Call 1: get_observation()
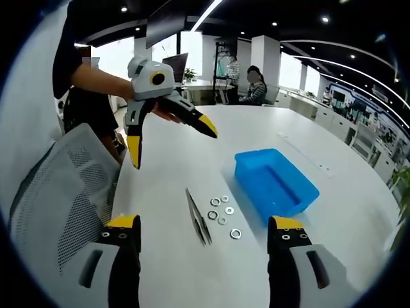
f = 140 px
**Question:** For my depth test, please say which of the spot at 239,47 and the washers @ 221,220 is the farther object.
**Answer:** spot at 239,47

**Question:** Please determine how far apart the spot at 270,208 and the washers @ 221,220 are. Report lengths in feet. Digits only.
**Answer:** 0.3

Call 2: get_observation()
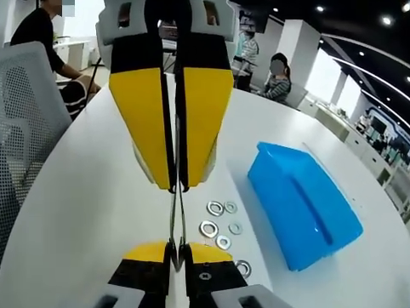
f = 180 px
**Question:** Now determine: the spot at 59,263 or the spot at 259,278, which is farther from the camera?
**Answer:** spot at 259,278

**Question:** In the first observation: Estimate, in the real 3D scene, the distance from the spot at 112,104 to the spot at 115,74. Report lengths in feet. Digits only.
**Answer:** 3.6

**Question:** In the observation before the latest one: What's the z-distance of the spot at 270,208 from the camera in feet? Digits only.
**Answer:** 0.6

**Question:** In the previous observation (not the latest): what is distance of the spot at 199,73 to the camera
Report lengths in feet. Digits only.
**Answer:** 12.5

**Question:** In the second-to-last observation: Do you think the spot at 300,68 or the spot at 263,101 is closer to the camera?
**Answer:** spot at 263,101

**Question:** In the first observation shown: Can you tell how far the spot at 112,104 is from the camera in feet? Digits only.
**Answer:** 10.4

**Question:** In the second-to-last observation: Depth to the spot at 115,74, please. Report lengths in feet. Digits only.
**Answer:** 10.0

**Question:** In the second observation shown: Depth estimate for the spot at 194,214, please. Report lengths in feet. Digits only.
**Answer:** 0.6

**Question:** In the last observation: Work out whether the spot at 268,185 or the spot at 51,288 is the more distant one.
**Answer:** spot at 268,185

